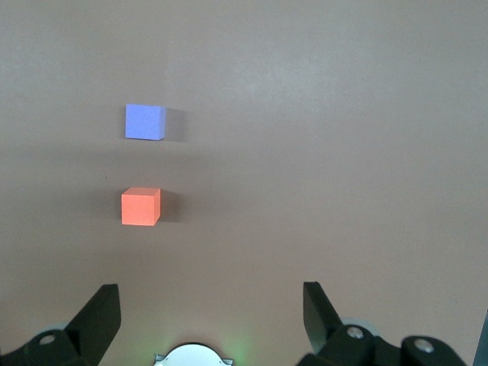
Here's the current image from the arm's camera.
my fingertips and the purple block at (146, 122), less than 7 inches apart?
no
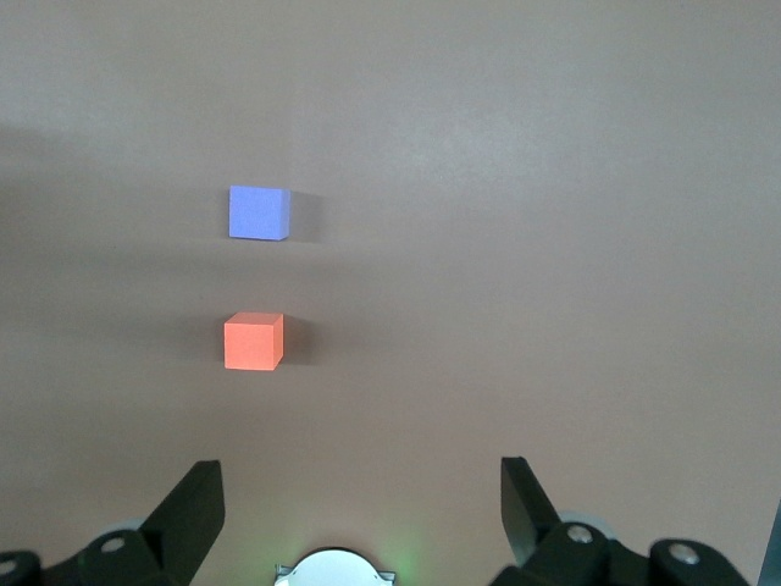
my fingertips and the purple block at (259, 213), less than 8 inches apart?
no
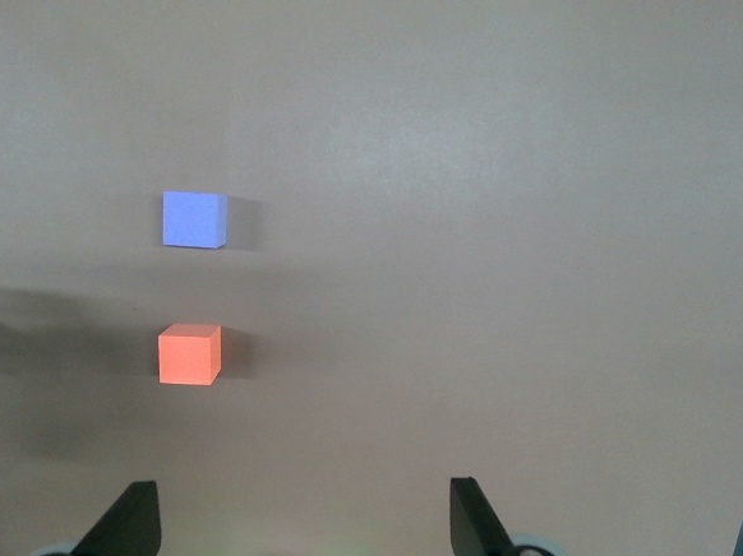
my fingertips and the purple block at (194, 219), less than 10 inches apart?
no
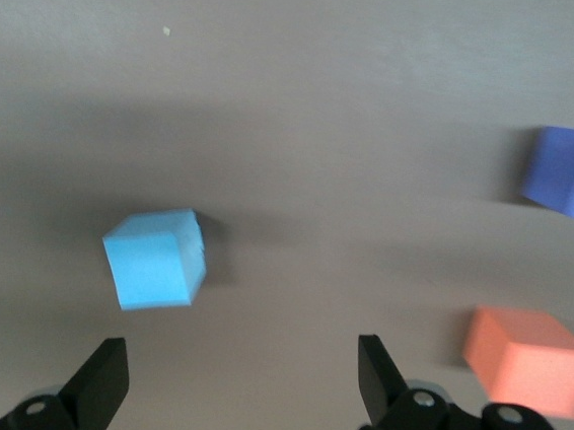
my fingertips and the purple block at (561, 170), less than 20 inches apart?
yes
